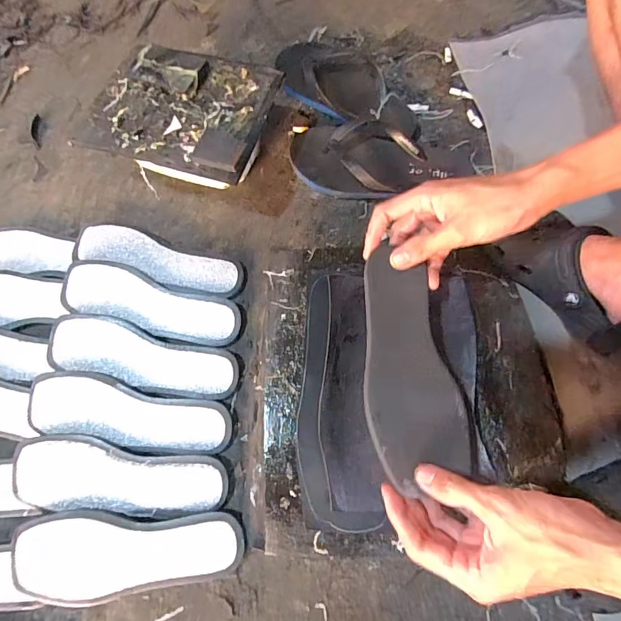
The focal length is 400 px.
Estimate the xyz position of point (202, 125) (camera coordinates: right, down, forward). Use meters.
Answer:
(-0.136, -0.233, 0.496)

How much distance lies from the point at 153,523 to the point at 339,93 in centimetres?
63.1

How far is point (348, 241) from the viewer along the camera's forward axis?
558 mm

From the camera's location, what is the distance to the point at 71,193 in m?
0.58

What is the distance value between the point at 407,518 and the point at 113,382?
0.35 m

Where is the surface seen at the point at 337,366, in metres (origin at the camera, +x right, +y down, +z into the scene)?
(0.028, 0.059, 0.431)

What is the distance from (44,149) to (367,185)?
1.664 feet

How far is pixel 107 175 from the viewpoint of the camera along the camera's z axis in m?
0.59

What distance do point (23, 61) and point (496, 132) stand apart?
80.9 centimetres

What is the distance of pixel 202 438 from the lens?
46.4cm

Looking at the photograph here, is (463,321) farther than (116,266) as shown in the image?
No

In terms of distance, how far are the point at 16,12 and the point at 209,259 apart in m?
0.67

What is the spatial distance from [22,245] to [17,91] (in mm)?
313

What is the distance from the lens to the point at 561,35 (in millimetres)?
654

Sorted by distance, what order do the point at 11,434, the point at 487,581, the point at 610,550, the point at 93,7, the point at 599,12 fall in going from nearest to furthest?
the point at 610,550
the point at 487,581
the point at 599,12
the point at 11,434
the point at 93,7

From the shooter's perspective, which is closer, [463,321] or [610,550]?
[610,550]

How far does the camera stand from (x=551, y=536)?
0.27m

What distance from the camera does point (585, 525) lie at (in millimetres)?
274

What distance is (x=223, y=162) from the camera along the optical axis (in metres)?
0.46

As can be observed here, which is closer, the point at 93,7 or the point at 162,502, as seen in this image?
the point at 162,502

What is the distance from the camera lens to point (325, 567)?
428 millimetres

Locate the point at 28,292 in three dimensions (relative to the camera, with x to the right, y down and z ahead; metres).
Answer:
(-0.378, -0.025, 0.520)

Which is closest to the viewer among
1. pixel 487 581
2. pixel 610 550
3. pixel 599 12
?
pixel 610 550
